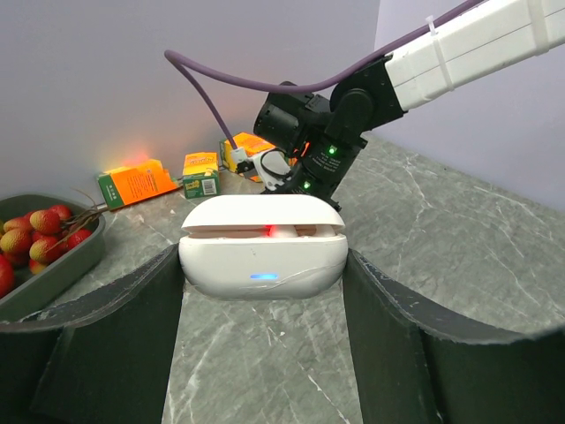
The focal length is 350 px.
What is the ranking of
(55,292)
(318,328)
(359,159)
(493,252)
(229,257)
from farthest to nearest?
(359,159) → (493,252) → (55,292) → (318,328) → (229,257)

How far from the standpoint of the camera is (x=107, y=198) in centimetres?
67.0

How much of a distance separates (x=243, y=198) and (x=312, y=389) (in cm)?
32.3

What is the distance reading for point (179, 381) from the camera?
0.397m

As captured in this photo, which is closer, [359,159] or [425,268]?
[425,268]

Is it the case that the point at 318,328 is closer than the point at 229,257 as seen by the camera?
No

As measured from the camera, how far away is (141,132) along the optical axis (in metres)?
0.722

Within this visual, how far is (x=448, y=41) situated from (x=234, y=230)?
26.7 cm

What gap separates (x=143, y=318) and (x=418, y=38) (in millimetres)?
328

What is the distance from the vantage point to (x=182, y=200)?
71.8 centimetres

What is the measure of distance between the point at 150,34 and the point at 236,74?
0.195 m

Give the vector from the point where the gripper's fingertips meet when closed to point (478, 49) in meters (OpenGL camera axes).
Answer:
(0.168, 0.154, -0.133)

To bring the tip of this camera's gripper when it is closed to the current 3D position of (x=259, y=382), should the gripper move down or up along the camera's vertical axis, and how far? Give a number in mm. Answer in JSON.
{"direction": "down", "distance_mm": 176}

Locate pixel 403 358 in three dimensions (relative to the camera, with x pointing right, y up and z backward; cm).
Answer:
(2.6, -3.1, -7.4)

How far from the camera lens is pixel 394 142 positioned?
98.1 centimetres

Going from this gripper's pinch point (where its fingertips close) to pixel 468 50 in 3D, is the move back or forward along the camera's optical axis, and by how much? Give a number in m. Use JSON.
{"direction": "forward", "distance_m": 0.136}

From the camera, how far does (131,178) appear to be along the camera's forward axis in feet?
2.243

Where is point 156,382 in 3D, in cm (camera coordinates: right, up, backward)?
(-4.0, -5.3, -10.9)

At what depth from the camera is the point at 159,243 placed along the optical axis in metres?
0.605

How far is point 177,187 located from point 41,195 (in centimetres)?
24.5

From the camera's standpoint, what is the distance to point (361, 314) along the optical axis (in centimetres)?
11.1

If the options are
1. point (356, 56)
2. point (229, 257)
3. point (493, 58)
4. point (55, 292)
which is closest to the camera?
point (229, 257)

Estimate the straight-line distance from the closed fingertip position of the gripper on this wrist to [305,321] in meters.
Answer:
0.340

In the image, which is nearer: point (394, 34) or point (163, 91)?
point (163, 91)

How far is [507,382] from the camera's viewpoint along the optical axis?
0.149 ft

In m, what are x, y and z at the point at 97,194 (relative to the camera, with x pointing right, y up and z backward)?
(-0.392, 0.042, -0.732)

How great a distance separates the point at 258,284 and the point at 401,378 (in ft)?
0.222
